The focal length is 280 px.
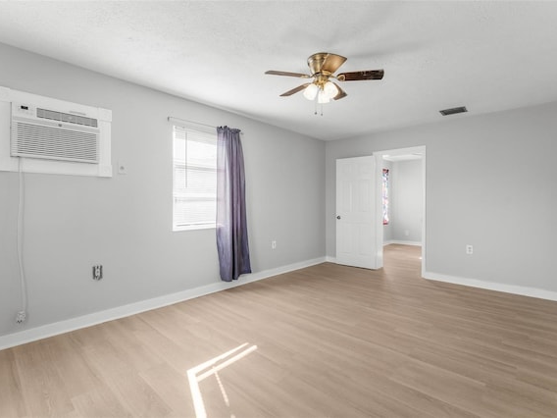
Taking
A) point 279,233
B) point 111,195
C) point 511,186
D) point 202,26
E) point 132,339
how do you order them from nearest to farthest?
point 202,26 < point 132,339 < point 111,195 < point 511,186 < point 279,233

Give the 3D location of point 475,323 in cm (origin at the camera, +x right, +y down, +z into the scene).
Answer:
(201, 116, 278)

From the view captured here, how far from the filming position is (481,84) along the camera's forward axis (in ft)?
9.89

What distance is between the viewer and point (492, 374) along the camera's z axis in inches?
75.9

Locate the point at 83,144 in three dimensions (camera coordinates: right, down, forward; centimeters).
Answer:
(-190, -63, 287)

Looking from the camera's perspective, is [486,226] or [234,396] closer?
[234,396]

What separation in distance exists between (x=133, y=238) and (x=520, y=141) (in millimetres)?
5092

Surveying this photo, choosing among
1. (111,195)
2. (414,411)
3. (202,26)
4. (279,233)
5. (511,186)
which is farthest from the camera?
(279,233)

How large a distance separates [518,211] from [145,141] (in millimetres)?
4897

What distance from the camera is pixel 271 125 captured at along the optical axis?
4.81 m

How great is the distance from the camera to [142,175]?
331 centimetres

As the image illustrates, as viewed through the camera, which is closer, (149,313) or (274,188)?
(149,313)

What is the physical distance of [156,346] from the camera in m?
2.46

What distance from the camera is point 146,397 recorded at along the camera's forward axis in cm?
181

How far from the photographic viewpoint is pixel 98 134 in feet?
9.74

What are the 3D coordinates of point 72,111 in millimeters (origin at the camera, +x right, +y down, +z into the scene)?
(-1971, -935, 2816)

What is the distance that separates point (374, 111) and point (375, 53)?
1604 mm

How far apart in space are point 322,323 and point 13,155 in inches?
124

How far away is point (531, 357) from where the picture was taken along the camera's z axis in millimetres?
2125

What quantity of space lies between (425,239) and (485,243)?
827 mm

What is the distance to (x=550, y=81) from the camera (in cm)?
289

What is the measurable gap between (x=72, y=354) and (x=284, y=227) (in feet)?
11.0
